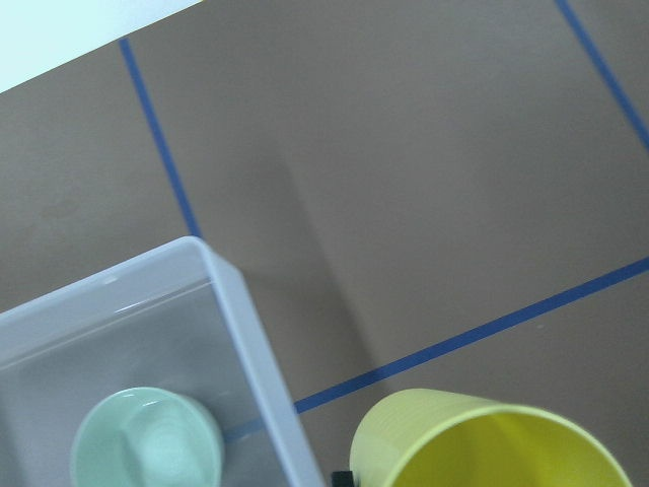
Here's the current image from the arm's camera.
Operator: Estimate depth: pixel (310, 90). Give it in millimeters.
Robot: 440 millimeters.
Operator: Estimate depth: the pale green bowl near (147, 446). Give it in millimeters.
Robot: 406 millimeters.
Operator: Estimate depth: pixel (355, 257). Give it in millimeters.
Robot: 410 millimeters.
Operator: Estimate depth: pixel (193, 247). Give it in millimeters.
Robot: 328 millimeters.
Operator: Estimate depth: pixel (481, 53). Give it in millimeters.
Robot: 426 millimeters.
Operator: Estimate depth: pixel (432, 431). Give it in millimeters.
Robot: 159 millimeters.
